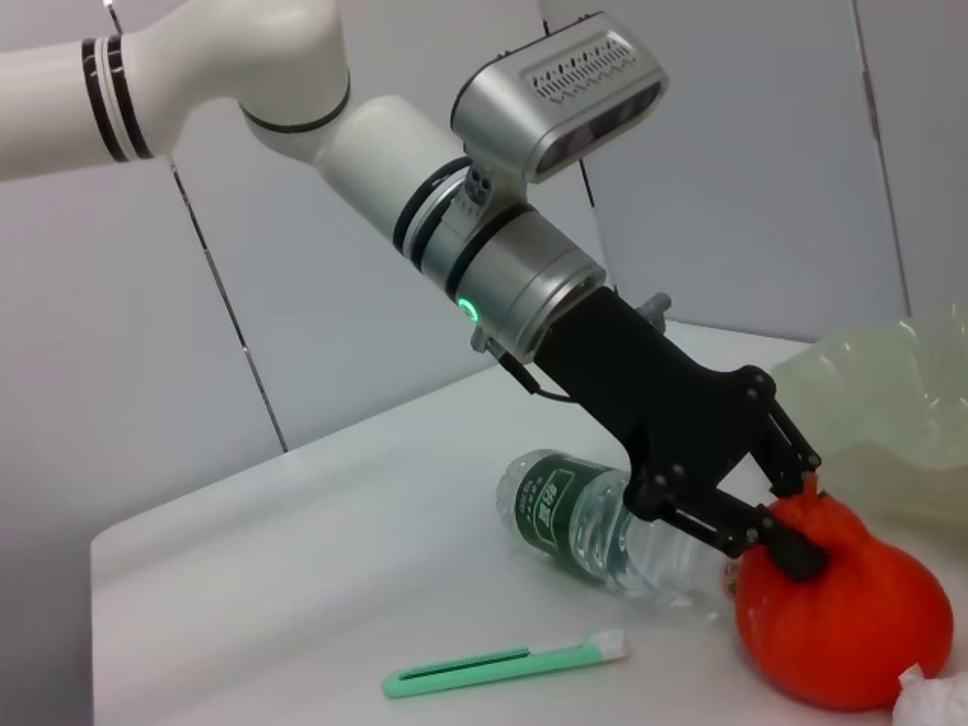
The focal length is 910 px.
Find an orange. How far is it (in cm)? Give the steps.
Pixel: (847, 613)
Edge pixels: (780, 691), (890, 544)
Size in the image = sqrt((890 - 780)^2 + (691 - 544)^2) = 184 px
True size ≈ 7.5 cm
Depth = focal length * true size / size in the image = 910 * 7.5 / 184 = 37.1 cm
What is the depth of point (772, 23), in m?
0.69
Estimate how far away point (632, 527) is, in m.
0.47
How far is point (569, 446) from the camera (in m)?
0.73
